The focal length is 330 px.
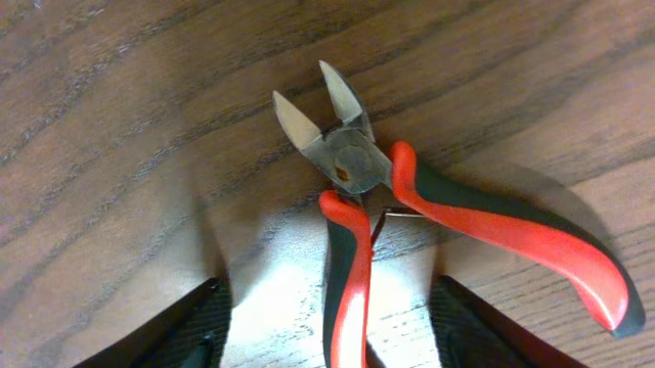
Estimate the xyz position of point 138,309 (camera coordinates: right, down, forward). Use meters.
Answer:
(-0.056, 0.038, 0.099)

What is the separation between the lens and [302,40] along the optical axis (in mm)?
74

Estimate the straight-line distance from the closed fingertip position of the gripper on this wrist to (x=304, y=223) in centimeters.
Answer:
2.5

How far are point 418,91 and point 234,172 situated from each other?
49 millimetres

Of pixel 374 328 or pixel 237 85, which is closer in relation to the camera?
pixel 237 85

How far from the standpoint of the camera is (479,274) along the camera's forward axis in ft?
0.306

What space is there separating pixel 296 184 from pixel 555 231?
0.062 metres

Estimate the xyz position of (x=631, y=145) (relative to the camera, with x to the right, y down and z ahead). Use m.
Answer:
(0.075, -0.009, 0.081)

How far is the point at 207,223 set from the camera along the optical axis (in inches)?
3.51

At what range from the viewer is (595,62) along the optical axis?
0.244 ft

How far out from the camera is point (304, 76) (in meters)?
0.076

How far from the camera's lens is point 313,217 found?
0.289 ft

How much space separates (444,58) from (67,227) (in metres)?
0.107

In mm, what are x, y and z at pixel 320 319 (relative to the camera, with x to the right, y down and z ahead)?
(-1, 41, 100)

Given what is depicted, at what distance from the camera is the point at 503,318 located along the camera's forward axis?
67 mm

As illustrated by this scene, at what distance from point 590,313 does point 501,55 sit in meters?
0.074

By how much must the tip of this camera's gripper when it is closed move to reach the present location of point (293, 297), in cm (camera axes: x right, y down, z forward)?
(-0.9, -0.1, 0.2)

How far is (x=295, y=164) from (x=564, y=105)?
0.066 m

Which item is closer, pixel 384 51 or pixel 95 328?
pixel 384 51

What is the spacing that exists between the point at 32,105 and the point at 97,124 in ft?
0.051

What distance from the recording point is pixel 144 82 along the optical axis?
0.253 feet

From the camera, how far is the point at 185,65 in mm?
76

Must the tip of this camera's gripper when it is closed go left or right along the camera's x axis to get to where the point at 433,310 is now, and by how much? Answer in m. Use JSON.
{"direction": "right", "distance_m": 0.031}
